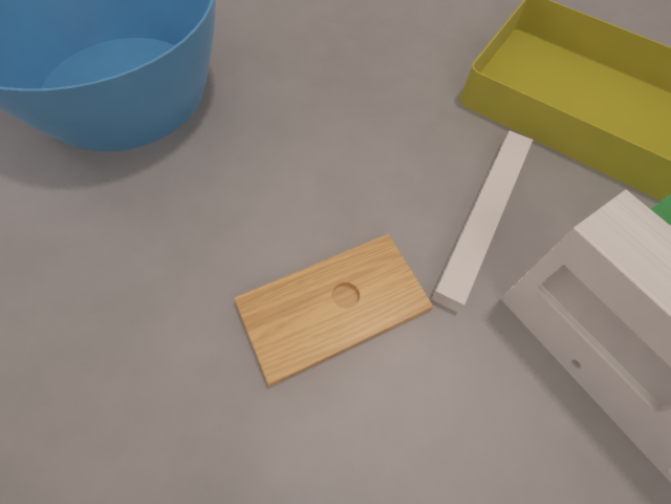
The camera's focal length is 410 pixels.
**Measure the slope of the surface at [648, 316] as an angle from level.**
90 degrees.

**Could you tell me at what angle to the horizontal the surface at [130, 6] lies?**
69 degrees.

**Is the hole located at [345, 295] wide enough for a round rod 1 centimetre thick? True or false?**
True.

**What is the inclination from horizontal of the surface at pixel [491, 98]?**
90 degrees.

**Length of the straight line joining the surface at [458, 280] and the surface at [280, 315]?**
12 centimetres.

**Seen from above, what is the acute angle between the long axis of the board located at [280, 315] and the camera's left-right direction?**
26 degrees.

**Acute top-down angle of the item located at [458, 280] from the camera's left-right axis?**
62 degrees.

